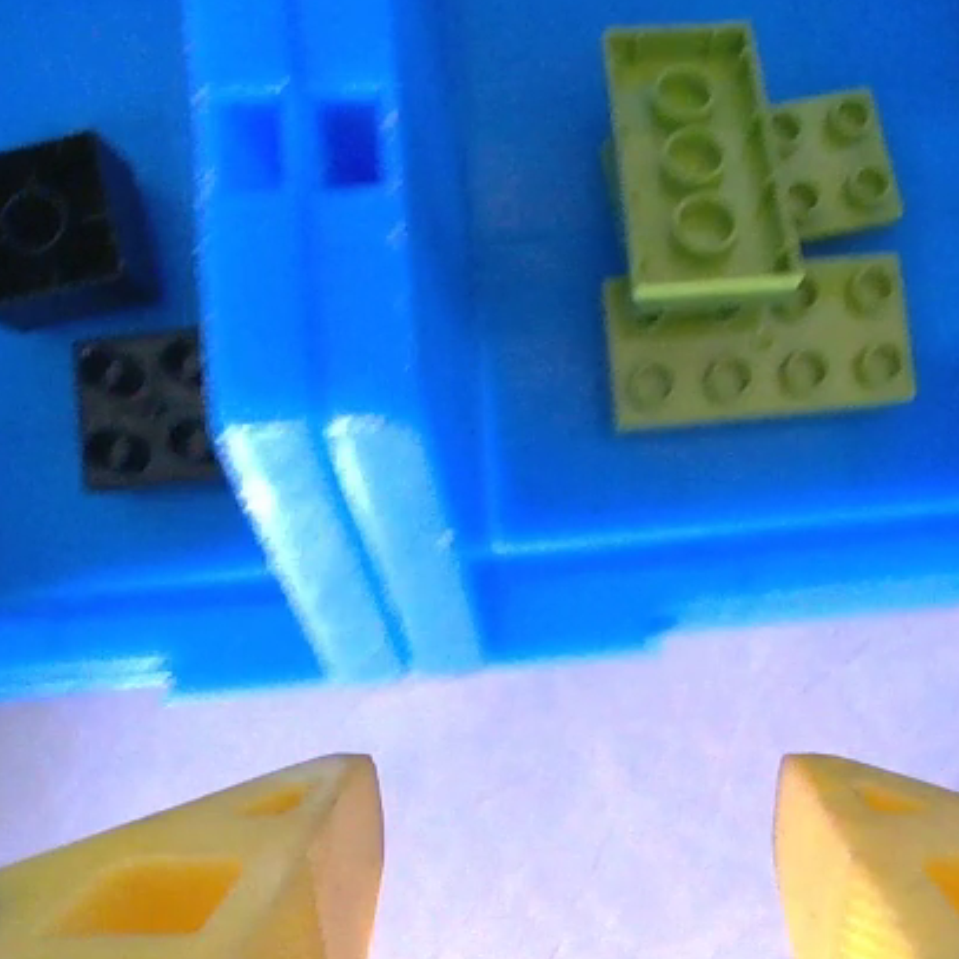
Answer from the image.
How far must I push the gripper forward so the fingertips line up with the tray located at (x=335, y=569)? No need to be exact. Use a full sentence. The axial distance from the jaws to the tray located at (x=335, y=569) is 3cm.
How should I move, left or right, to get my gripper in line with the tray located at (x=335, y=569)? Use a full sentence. The tray located at (x=335, y=569) is positioned to the gripper's left.
